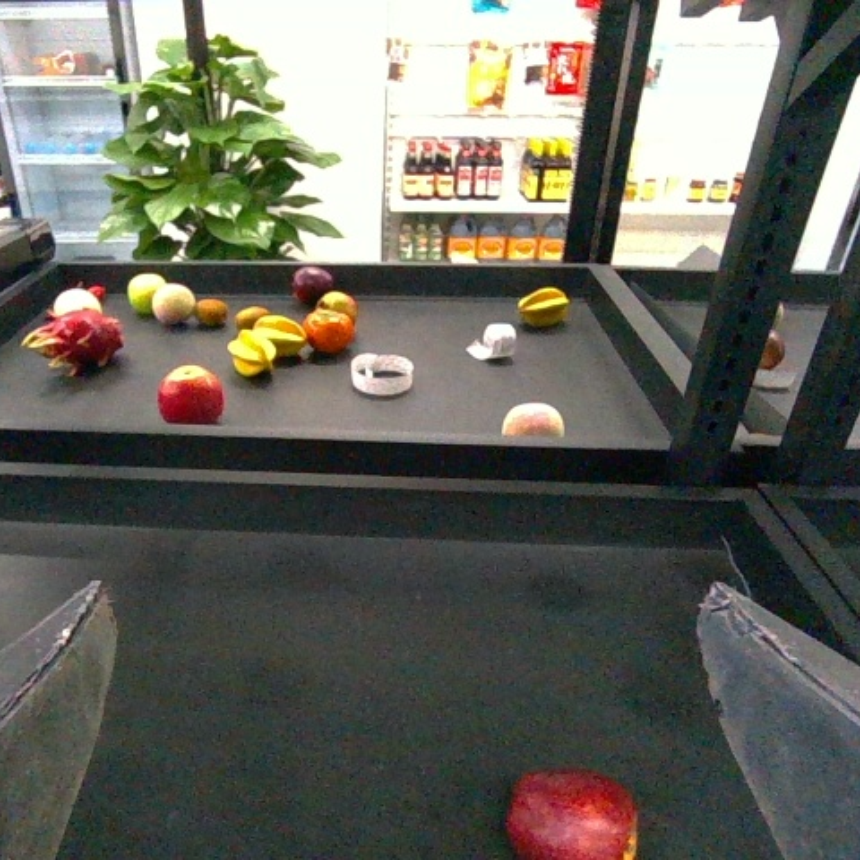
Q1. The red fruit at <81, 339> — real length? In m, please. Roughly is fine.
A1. 0.13 m

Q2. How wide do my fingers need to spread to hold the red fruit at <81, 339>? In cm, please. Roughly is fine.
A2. 9 cm

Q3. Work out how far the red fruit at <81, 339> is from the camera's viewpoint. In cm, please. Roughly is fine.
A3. 119 cm

